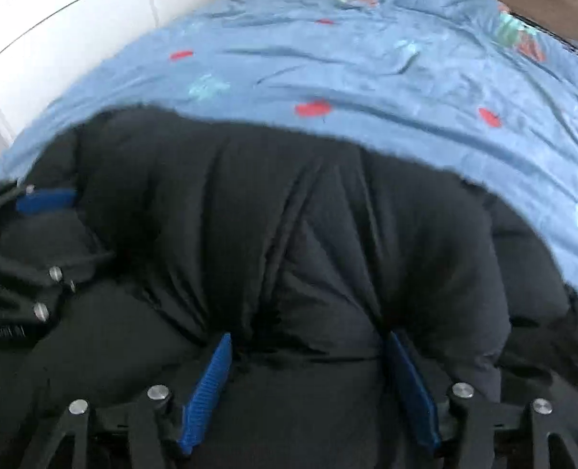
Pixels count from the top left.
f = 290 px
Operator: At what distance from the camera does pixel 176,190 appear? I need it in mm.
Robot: 130 millimeters from the camera.
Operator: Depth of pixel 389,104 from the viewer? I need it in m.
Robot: About 0.319 meters from the camera.
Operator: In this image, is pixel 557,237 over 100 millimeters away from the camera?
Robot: Yes.
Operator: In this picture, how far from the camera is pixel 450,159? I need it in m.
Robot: Depth: 0.263 meters.
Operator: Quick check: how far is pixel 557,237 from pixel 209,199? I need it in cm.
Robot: It comes to 31.7 centimeters.
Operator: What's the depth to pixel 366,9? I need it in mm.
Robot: Somewhere near 598 millimeters.
